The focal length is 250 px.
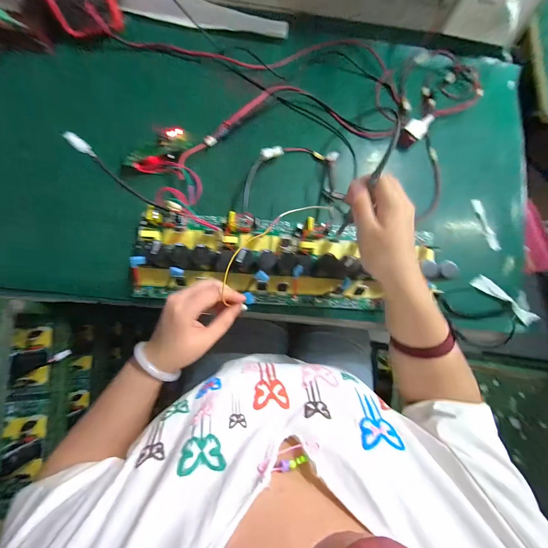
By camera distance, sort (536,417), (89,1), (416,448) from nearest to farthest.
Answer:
(416,448) < (89,1) < (536,417)

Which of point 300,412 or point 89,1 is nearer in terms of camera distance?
point 300,412

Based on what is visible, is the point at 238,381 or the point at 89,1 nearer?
the point at 238,381

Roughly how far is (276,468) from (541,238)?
0.888 metres

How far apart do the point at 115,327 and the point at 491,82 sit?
3.102 ft

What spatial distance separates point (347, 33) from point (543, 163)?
3.629 feet

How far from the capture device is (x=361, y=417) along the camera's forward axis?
0.853 feet

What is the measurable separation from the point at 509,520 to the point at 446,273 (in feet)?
0.880

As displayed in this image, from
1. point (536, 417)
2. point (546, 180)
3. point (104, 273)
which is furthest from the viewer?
point (546, 180)

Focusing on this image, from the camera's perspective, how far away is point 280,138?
43.8cm

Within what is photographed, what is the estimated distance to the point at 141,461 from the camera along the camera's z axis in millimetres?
222

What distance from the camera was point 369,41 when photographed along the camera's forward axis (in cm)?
46.6

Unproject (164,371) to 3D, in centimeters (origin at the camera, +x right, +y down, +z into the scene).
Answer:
(-12.7, 11.4, 29.1)

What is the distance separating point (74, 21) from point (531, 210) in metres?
1.086

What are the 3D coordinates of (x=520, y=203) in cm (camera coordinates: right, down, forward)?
(42.7, -12.3, 43.3)

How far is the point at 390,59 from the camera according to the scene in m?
0.466

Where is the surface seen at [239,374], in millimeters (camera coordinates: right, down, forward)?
(-42, 121, 300)

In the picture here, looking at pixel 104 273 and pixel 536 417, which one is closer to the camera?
pixel 104 273

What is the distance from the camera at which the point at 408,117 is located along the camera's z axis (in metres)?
0.450

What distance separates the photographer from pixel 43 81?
0.456 metres

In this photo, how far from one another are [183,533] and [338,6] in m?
0.728

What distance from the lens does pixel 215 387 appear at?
0.932ft

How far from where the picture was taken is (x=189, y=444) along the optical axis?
222mm
